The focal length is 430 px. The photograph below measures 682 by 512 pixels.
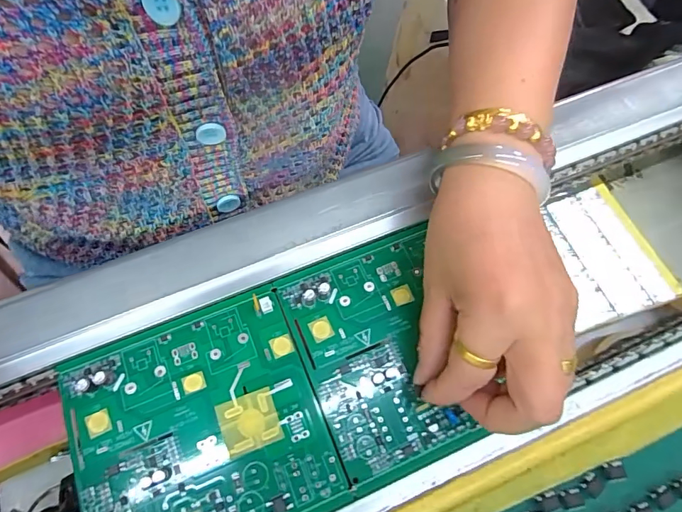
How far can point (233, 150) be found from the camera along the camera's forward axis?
0.260m

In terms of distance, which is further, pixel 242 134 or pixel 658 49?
pixel 658 49

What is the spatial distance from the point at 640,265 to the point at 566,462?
0.792 feet

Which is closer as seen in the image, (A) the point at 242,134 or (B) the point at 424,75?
(A) the point at 242,134

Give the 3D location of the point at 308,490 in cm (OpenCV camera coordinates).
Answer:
(-1.8, 12.1, 23.0)

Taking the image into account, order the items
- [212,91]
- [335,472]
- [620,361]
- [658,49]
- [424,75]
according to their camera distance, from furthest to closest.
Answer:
1. [424,75]
2. [658,49]
3. [620,361]
4. [335,472]
5. [212,91]

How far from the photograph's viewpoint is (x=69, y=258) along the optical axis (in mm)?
332

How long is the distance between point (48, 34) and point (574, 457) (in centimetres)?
30.9

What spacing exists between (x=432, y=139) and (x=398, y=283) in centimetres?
59.9

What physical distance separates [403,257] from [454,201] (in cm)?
7.2

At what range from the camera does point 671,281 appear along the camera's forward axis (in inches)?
15.18

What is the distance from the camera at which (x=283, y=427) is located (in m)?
0.240

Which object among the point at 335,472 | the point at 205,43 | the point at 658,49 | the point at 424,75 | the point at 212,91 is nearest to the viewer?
the point at 205,43

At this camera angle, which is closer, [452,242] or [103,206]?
[452,242]

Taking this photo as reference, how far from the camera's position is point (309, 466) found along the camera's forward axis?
234 mm

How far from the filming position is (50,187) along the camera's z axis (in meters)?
0.226

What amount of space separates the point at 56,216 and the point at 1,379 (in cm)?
9.7

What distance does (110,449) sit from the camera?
22.7 centimetres

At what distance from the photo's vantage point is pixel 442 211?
0.731 feet

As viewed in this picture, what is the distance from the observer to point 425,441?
0.243m

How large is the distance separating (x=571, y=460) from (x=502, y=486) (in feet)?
0.123

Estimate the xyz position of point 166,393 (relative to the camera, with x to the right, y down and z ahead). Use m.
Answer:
(-0.099, 0.077, 0.239)

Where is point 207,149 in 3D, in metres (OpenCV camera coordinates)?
(-0.082, -0.065, 0.250)
